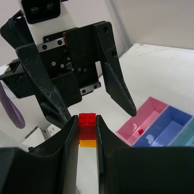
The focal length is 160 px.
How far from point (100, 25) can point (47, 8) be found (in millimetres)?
65

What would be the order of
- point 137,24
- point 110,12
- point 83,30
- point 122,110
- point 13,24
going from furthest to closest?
point 110,12 > point 137,24 > point 122,110 > point 13,24 > point 83,30

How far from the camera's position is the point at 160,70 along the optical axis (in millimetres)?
682

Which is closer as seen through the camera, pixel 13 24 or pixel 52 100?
pixel 52 100

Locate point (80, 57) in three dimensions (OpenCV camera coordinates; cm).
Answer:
(-2.2, -5.3, 21.3)

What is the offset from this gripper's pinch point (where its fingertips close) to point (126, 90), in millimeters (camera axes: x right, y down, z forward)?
(45, -28, 45)

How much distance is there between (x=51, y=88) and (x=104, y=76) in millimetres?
81

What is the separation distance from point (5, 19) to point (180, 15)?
26.96 inches

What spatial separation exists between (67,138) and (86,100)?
72.4cm

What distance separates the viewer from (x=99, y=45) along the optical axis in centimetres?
20.5

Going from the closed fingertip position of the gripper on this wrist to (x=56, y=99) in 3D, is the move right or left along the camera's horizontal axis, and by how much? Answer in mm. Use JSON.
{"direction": "left", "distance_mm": 37}

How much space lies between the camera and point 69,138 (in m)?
0.090

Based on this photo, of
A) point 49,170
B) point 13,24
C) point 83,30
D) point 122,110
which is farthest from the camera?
point 122,110

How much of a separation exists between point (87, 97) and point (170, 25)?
19.34 inches

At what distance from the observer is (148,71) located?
0.717m

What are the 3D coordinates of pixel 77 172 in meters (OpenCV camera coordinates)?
(-0.070, 0.270, 0.562)

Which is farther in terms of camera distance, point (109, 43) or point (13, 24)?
point (13, 24)

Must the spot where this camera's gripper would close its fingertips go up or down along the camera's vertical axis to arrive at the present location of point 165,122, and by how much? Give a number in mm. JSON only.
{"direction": "down", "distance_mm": 57}

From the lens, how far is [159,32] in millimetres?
740

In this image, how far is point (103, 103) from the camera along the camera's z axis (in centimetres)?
73.0

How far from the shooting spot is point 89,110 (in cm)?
75.1

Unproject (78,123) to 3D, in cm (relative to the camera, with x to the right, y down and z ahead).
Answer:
(-1.5, 2.1, 12.5)

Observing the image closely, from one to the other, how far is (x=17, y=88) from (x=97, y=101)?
0.501 m

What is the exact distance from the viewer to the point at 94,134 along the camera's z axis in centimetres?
14.3

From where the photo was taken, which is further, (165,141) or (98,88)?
(98,88)

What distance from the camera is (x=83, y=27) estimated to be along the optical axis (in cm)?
20.1

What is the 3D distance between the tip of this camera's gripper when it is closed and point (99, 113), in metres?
0.555
